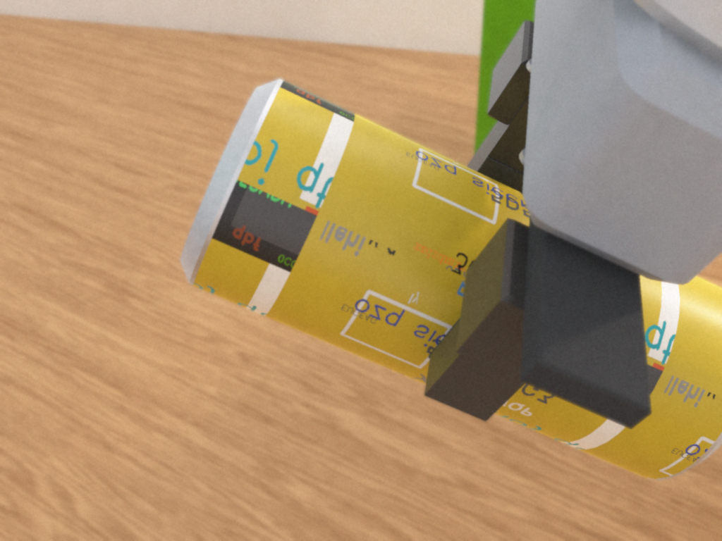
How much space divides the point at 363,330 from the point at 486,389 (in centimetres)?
3.1

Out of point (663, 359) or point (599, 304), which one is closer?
point (599, 304)

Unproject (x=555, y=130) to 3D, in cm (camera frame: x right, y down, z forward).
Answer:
(3.2, -2.3, 13.4)

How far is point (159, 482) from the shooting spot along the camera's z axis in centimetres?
144.9

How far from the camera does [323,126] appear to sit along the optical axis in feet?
0.58

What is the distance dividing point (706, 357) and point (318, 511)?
1274 mm

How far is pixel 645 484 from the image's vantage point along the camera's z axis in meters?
1.42

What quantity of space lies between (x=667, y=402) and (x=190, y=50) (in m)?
3.24

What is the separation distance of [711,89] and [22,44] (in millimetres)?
3613

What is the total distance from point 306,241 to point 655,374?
0.277 ft

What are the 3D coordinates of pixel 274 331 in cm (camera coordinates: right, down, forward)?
(-18.9, 13.3, 178.5)

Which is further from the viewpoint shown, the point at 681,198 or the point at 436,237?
the point at 436,237

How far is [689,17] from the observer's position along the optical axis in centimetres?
11.9

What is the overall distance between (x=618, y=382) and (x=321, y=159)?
0.261 feet

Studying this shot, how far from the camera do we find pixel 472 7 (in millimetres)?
2991

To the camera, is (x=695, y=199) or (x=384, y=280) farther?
(x=384, y=280)

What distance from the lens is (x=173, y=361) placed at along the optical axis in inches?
67.40

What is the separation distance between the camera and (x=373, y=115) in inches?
105.42

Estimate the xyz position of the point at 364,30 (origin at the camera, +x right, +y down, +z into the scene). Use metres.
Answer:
(0.012, -0.931, 3.168)

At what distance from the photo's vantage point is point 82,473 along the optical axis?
4.831 feet

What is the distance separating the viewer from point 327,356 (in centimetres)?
171.2
